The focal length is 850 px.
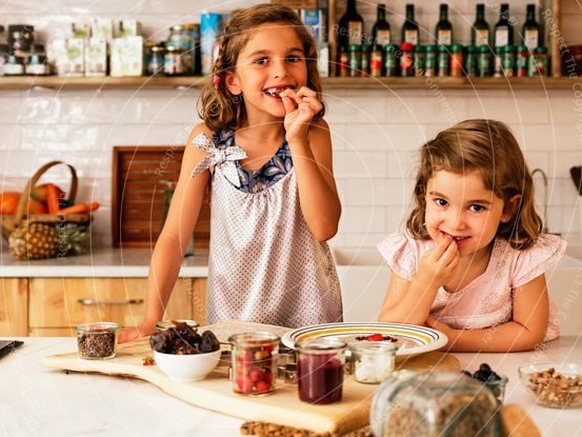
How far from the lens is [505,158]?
5.76 ft

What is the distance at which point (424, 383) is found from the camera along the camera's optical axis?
91 cm

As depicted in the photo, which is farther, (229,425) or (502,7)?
(502,7)

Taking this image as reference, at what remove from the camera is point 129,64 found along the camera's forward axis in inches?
120

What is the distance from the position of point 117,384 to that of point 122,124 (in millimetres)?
2076

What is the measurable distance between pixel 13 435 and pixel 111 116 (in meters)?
2.32

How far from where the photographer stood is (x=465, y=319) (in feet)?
5.52

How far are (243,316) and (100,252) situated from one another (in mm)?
1287

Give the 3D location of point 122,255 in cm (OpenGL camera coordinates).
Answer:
(-59, -13, -295)

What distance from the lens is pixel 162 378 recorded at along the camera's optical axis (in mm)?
1250

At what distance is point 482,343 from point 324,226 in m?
0.46

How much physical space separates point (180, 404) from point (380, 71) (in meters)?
2.04

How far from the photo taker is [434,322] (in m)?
1.65

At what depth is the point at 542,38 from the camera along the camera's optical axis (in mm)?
3095

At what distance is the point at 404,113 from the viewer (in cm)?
323

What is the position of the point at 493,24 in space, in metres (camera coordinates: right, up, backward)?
(0.74, 0.71, -3.16)

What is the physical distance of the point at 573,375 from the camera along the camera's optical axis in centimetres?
118

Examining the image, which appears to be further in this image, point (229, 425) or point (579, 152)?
point (579, 152)

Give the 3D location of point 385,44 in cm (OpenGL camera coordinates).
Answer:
(34, 62, -306)

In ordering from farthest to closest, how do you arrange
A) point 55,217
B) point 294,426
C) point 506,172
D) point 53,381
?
point 55,217, point 506,172, point 53,381, point 294,426

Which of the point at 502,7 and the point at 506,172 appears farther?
the point at 502,7

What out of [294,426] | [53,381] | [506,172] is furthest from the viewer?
[506,172]

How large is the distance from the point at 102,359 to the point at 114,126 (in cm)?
199
